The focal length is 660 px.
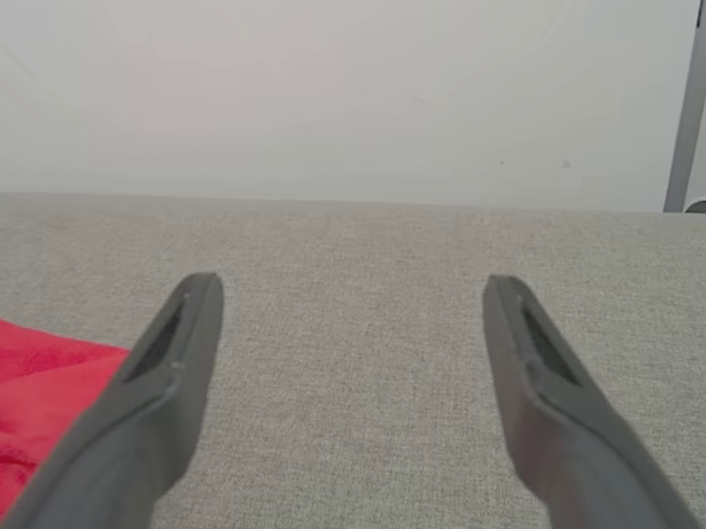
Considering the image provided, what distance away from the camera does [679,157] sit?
0.67 meters

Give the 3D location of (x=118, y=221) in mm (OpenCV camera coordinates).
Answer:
(-167, -30, 468)

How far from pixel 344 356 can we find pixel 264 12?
1.494ft

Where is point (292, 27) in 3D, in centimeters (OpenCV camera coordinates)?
(-6.3, -24.4, 65.7)

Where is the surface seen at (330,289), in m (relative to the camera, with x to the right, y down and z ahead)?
(-0.013, 0.014, 0.373)

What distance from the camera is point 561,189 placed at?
2.322 ft

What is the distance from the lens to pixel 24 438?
0.774ft

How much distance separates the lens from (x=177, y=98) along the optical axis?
72.1cm

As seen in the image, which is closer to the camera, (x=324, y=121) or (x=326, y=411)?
(x=326, y=411)

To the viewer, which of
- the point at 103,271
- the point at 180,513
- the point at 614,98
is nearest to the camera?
the point at 180,513

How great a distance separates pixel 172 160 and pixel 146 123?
0.167ft

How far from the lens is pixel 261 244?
0.42 m

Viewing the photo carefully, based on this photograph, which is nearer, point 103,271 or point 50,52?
point 103,271

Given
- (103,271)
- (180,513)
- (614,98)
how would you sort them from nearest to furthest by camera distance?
(180,513), (103,271), (614,98)

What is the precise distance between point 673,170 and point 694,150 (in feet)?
0.09

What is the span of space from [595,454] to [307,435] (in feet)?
0.72

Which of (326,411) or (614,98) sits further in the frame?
(614,98)

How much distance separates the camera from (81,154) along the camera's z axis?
0.78 m

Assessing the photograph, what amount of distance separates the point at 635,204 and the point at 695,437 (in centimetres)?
47.1

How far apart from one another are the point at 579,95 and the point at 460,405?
0.46 m

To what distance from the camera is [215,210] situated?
1.564 ft

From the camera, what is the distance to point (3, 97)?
0.75 m

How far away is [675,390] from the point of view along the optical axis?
297mm
